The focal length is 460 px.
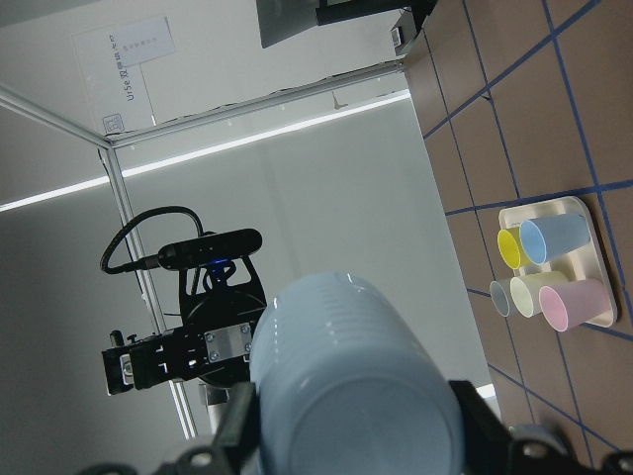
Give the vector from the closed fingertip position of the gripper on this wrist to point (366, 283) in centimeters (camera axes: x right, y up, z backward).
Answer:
(0.7, 3.9, -2.4)

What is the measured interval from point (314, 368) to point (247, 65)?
258.6 centimetres

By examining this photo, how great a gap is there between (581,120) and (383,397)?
27.57 inches

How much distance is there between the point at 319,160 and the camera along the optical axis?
8.146 feet

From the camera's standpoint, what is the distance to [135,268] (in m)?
0.43

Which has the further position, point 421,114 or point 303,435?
point 421,114

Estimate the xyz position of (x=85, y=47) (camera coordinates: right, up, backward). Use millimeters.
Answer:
(-1256, 1027, -2469)

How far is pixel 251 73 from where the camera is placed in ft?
8.18

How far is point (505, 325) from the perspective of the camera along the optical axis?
1170 millimetres

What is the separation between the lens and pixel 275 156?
2.48m

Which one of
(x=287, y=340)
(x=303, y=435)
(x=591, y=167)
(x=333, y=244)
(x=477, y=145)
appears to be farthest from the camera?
(x=333, y=244)

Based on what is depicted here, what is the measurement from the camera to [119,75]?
2.47 m

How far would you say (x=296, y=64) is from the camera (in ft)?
8.20

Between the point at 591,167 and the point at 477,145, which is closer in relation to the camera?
the point at 591,167

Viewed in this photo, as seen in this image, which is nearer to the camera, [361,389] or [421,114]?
[361,389]

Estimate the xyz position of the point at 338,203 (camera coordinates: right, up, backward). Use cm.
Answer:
(10.8, 18.4, -248.2)

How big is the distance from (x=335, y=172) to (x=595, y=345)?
1807mm

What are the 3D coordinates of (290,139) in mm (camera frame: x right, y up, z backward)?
(-153, 531, -2481)

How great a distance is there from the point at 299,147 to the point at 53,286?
1482 mm

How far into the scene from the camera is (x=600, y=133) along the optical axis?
2.111 feet

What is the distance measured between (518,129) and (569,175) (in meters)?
0.15

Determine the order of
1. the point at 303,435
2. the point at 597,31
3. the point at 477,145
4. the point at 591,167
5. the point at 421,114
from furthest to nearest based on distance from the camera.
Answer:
the point at 421,114
the point at 477,145
the point at 591,167
the point at 597,31
the point at 303,435

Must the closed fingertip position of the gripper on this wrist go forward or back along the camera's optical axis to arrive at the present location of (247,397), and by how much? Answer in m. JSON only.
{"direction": "back", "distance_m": 0.018}

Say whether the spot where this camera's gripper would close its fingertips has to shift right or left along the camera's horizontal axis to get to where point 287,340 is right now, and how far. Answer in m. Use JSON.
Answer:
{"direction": "left", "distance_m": 0.022}

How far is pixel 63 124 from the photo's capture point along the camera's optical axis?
1.10m

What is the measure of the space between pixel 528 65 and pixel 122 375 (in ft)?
2.52

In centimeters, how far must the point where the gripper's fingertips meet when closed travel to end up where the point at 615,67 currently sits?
62.5
